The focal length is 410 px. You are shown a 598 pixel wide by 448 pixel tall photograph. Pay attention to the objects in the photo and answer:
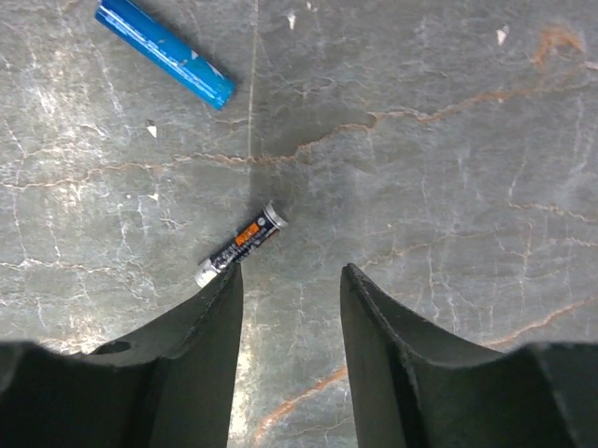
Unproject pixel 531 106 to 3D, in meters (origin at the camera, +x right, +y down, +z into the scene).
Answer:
(0.087, -0.044, 0.151)

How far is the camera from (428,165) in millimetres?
156

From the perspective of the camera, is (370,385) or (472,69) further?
(472,69)

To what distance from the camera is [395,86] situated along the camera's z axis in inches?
5.53

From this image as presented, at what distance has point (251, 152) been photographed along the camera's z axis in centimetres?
14.3

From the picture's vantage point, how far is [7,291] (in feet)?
0.502

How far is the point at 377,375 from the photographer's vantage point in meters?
0.080

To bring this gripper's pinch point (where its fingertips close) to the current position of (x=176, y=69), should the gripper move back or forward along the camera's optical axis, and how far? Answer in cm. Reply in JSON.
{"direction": "back", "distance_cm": 3.1}

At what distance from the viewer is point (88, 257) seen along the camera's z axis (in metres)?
0.152

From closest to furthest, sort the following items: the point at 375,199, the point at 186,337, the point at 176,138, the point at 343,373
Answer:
the point at 186,337 → the point at 176,138 → the point at 375,199 → the point at 343,373

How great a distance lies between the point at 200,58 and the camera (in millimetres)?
121

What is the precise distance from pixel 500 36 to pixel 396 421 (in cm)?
13.2

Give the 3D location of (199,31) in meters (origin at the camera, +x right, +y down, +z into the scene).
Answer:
(-0.031, -0.059, 0.124)

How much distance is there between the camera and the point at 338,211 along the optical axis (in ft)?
0.522

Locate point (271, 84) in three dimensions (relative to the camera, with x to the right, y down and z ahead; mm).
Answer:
(-9, -46, 134)

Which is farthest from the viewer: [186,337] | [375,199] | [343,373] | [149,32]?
[343,373]

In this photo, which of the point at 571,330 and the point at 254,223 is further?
the point at 571,330

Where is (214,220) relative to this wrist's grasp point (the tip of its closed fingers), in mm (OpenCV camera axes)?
(-29, -18, 3)

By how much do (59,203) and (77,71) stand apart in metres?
0.046

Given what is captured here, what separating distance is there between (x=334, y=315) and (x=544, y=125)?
115 millimetres

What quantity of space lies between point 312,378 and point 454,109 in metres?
0.138

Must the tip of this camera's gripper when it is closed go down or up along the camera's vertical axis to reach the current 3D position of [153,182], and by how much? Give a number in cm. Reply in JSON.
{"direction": "up", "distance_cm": 3.2}

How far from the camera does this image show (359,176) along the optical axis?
154 mm

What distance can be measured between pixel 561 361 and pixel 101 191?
0.143 metres

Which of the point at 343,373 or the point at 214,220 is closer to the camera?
the point at 214,220

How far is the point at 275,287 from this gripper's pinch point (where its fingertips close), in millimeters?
25
